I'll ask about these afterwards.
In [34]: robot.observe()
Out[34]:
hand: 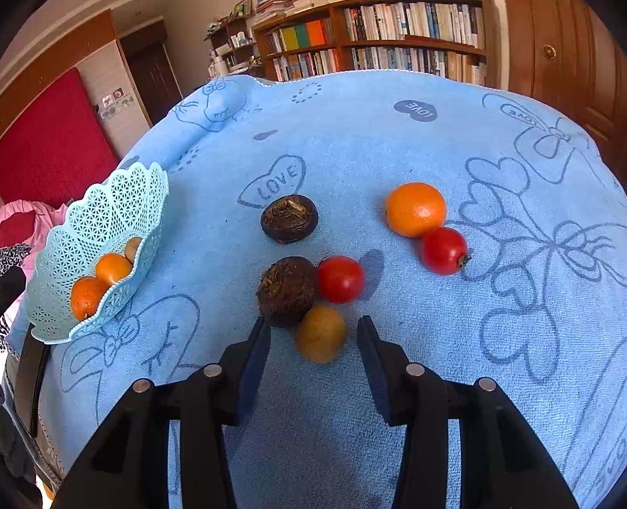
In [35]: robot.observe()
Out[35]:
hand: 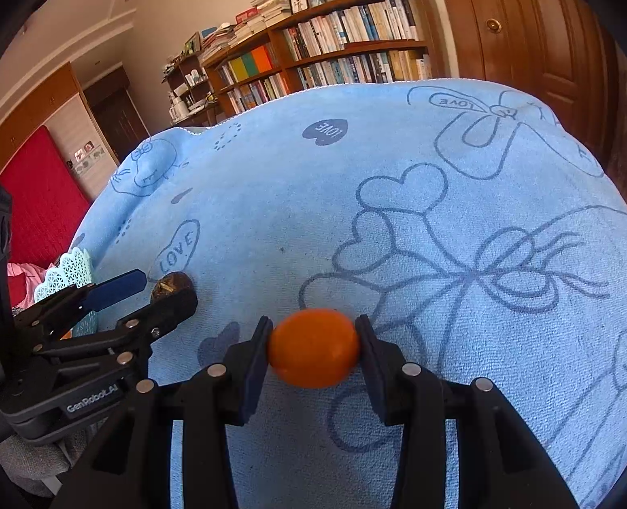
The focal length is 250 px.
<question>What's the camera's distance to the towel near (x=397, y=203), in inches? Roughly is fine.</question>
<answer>7 inches</answer>
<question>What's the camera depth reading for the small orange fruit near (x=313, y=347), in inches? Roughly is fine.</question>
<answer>4 inches</answer>
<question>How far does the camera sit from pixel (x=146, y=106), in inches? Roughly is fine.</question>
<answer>127 inches</answer>
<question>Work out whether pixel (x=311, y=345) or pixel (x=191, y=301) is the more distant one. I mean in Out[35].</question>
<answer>pixel (x=191, y=301)</answer>
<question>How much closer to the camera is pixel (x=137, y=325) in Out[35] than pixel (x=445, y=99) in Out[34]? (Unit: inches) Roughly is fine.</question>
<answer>8 inches</answer>
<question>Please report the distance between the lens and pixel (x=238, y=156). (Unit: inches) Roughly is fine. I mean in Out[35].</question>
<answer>13 inches</answer>
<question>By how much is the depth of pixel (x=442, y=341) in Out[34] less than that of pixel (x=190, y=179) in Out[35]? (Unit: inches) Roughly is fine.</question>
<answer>9 inches</answer>
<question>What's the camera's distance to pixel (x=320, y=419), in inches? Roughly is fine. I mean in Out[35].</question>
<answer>4 inches</answer>
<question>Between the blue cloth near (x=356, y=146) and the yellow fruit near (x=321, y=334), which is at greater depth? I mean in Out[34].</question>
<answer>the blue cloth</answer>
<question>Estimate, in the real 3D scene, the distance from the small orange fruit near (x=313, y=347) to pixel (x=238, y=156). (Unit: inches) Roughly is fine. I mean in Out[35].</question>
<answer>12 inches</answer>
